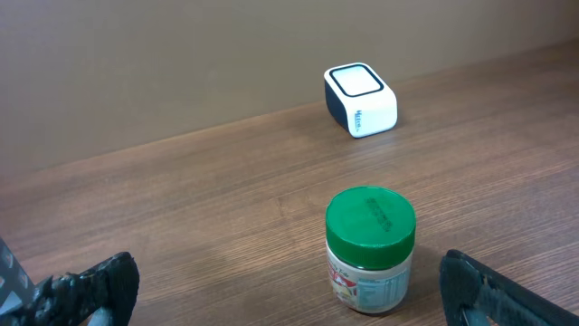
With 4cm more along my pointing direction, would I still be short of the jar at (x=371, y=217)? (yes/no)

yes

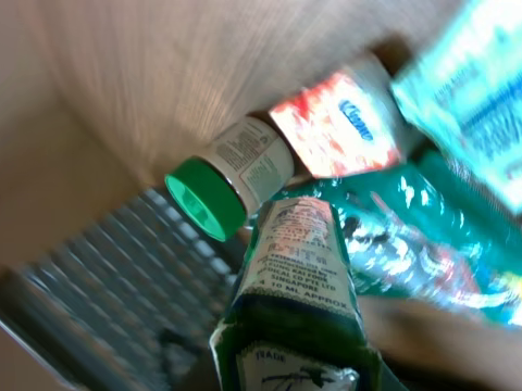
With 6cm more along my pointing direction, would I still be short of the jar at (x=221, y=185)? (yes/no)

yes

